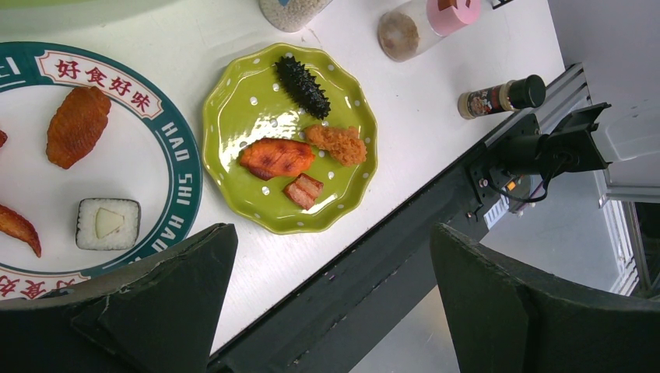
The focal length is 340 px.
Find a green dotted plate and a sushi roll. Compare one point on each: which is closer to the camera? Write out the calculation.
Green dotted plate: pixel (253, 113), depth ≈ 33.8 cm
Sushi roll: pixel (108, 215), depth ≈ 26.4 cm
Compare the depths: 26.4 < 33.8
Answer: sushi roll
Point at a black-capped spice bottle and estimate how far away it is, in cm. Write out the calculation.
Location: (518, 95)
Edge pixels: (498, 85), (505, 110)
Size in pixels = √((505 − 498)² + (110 − 85)²) = 26 px
Physical size ≈ 3.4 cm
Distance = focal length × physical size / size in pixels = 340 × 3.4 / 26 = 44.5 cm
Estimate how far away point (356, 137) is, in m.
0.374
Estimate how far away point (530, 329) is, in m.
0.073
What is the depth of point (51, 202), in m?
0.264
